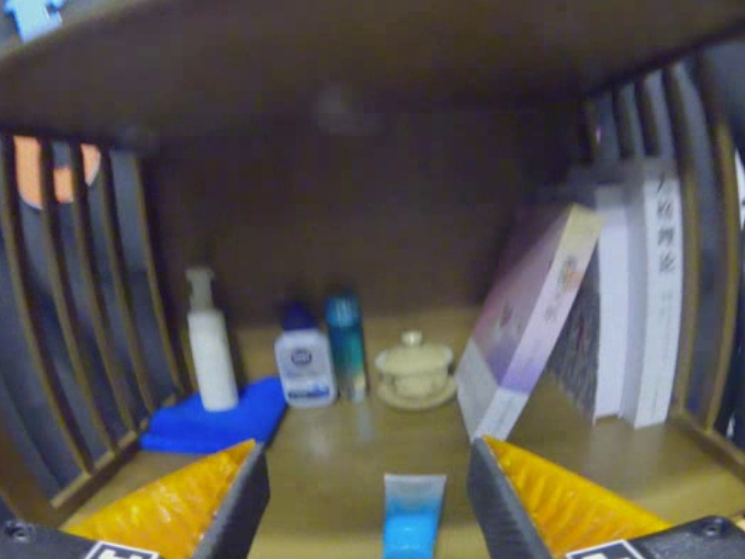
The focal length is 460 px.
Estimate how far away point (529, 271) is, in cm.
38.4
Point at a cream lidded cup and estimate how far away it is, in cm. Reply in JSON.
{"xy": [416, 371], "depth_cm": 44.3}
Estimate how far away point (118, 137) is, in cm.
40.1
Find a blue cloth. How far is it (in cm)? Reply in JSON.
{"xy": [208, 422], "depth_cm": 41.0}
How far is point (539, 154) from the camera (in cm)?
49.2
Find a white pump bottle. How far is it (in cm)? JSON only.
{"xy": [211, 343], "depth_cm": 47.8}
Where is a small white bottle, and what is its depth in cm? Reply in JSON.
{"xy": [304, 357], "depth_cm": 48.0}
